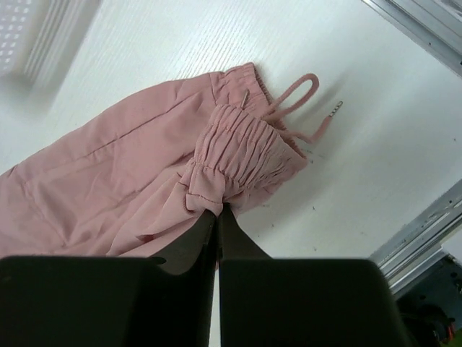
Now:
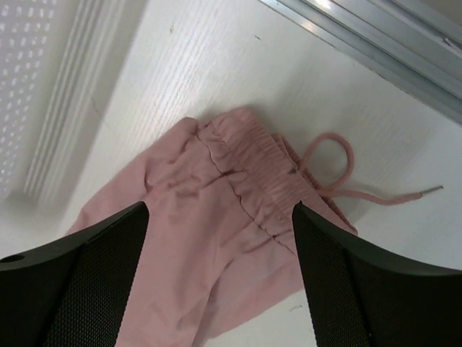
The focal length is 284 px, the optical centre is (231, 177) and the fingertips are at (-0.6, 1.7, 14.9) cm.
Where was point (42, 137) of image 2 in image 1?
[46, 21]
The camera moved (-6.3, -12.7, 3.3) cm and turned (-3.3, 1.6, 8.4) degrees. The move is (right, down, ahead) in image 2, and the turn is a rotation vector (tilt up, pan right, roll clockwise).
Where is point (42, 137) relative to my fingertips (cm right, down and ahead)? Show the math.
Same point in image 1: (46, 21)
Lens distortion: small
Without the rotation = (46, 21) rotated by (3.3, -1.6, -8.4) degrees = (5, 27)
Disparity in y = 27 - 137 = -110 px
Pixels from centre = 27 - 177 = -150 px
Depth = (focal length * move down - pixels from centre * move ahead) / disparity = (284 * (-12.7) - (-150) * 3.3) / (-110) = (-3606.8 - (-495)) / (-110) = -3111.8 / (-110) = 28.3 cm
Right of the camera: about -19.0 cm
Down from the camera: about -4.1 cm
Offset = (right, down, depth) - fingertips = (-19.0, -4.1, 28.3) - (-0.6, 1.7, 14.9) = (-18.4, -5.8, 13.4) cm
Between the fingers? no
